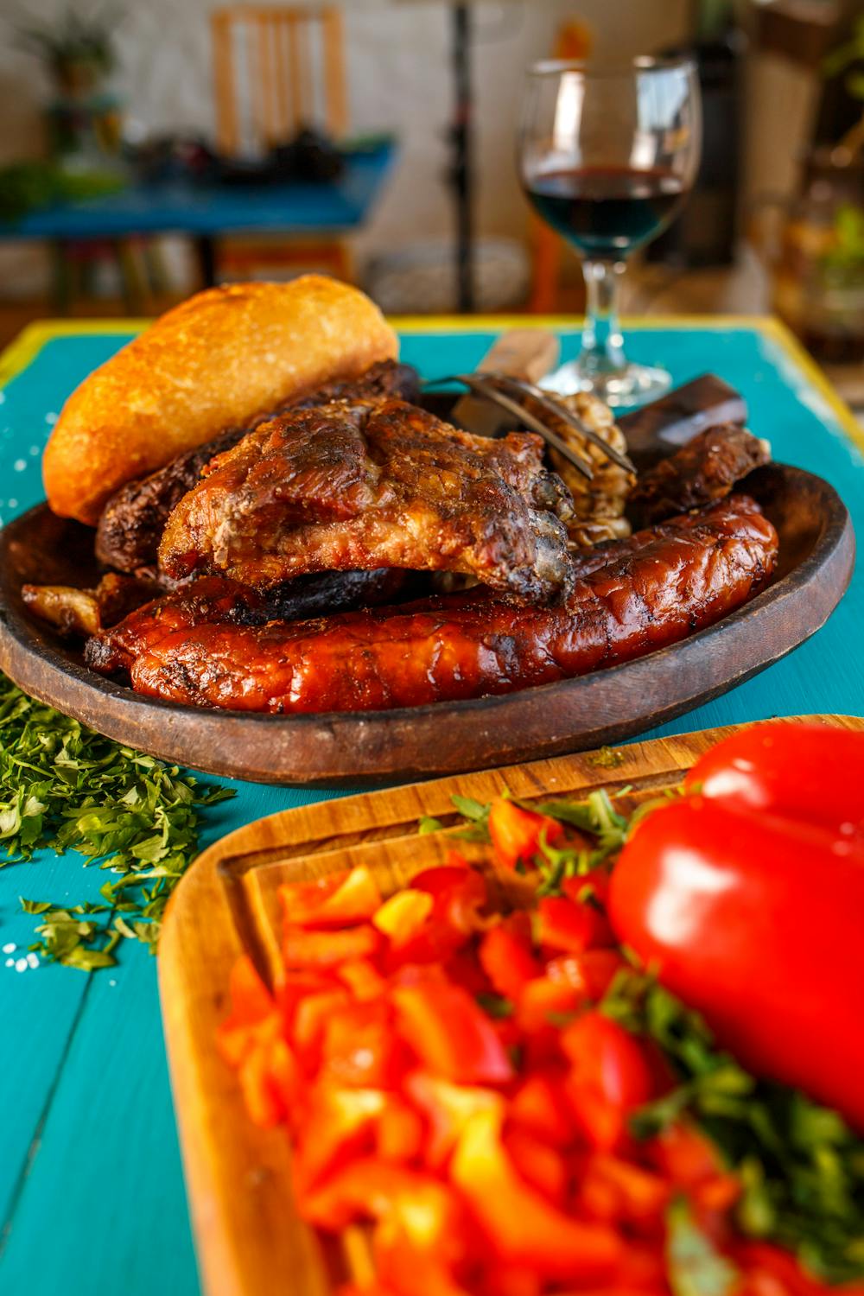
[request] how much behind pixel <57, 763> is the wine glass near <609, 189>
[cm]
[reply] I'd say 22.9 cm.
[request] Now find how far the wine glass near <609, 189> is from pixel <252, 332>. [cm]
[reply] Looks like 21.6 cm.
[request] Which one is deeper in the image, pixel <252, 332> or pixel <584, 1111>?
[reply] Pixel <252, 332> is further away.
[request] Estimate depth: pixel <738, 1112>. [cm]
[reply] Estimated at 44.2 cm.
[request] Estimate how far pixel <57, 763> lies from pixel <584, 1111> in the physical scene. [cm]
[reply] I'd say 23.3 cm.
